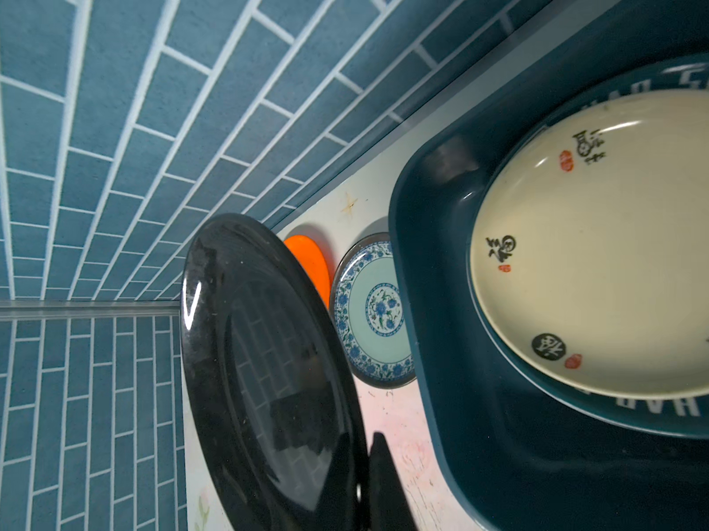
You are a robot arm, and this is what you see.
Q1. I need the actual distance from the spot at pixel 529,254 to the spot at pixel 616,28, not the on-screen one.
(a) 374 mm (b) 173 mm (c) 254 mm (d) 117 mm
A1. (d) 117 mm

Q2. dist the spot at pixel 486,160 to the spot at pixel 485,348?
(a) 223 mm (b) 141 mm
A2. (b) 141 mm

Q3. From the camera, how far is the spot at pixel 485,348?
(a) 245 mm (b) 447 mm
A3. (a) 245 mm

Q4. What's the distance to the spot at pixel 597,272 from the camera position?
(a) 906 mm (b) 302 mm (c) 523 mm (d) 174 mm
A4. (d) 174 mm

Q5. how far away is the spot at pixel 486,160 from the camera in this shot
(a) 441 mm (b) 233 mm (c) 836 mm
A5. (b) 233 mm

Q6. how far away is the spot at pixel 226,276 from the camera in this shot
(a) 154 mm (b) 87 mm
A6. (a) 154 mm

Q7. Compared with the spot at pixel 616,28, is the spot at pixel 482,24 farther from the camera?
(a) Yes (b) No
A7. (a) Yes

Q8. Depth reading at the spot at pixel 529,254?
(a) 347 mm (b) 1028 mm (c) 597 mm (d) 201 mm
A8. (d) 201 mm

